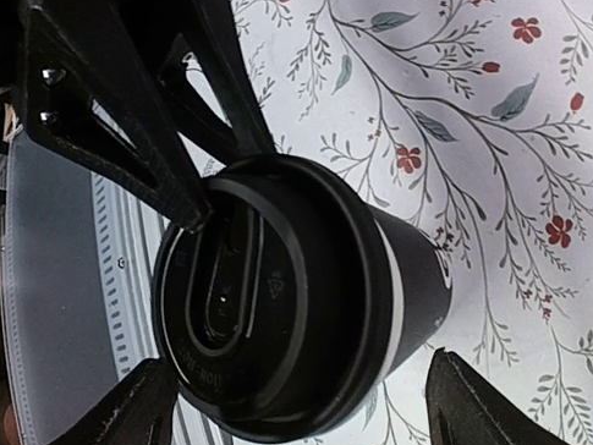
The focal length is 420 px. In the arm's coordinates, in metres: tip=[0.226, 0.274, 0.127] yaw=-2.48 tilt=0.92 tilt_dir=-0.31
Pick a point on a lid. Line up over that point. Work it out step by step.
Lid: pixel (267, 303)
Spot straight below the gripper: (298, 379)
Offset right in the picture: about -0.007 m
Offset up in the picture: about 0.018 m
Picture right, in the arm's axes = (cos(yaw), sin(yaw)) = (cos(-2.48), sin(-2.48)) = (-0.789, -0.614)
Picture up, in the arm's axes = (-sin(yaw), cos(yaw)) = (0.614, -0.789)
Move = offset right * picture right + offset up * picture up = -0.007 * (-0.789, -0.614) + 0.018 * (0.614, -0.789) = (0.017, -0.010) m
New position = tip + move = (0.226, 0.274) + (0.017, -0.010) = (0.243, 0.264) m
Length of the move = sqrt(0.017^2 + (-0.010)^2) = 0.01972 m
Lined up before the move (within 0.02 m)? 0.01972 < 0.02, so yes
